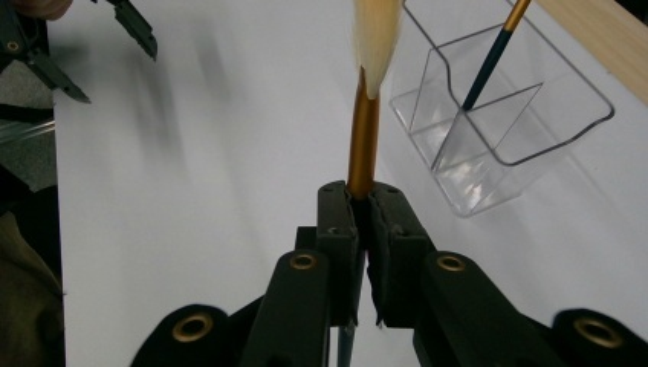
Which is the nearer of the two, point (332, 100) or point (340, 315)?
point (340, 315)

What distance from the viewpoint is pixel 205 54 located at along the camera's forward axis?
35.6 cm

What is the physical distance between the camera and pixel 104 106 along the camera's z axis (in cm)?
33.7

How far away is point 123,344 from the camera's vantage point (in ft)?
0.779

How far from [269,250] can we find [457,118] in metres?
0.163

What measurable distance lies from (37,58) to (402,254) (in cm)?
27.8

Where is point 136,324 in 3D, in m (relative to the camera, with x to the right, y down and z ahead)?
(-0.137, 0.104, 0.243)

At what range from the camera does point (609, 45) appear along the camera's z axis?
0.345 m

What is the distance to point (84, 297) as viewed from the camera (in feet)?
0.836

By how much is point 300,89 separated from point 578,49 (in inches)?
10.66

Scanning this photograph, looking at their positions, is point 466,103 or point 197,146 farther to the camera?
point 197,146

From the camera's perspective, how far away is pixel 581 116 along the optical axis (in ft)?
0.618

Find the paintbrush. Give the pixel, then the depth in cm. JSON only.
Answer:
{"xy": [364, 138], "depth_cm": 9.3}

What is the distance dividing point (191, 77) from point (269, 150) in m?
0.129

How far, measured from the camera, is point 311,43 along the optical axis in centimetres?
34.8

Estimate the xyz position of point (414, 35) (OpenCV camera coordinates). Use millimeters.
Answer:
(59, -96, 216)

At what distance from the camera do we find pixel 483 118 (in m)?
0.215

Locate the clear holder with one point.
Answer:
(506, 115)

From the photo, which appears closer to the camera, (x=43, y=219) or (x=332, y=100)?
(x=332, y=100)
